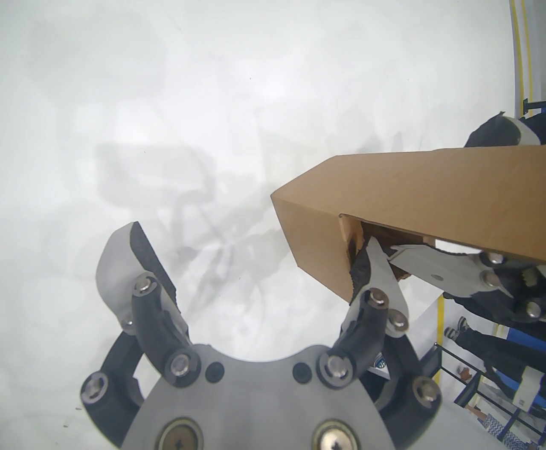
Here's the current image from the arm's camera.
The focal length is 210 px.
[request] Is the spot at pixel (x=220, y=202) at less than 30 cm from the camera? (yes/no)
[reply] yes
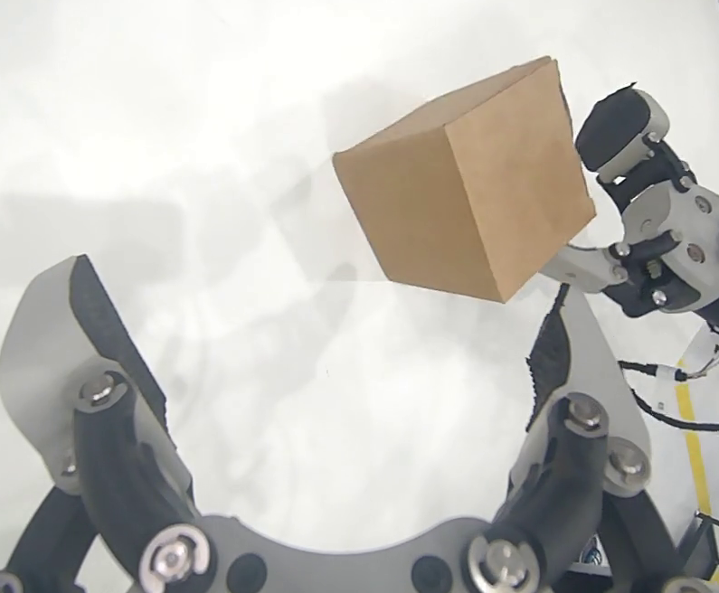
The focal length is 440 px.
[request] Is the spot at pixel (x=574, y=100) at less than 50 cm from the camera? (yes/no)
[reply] yes
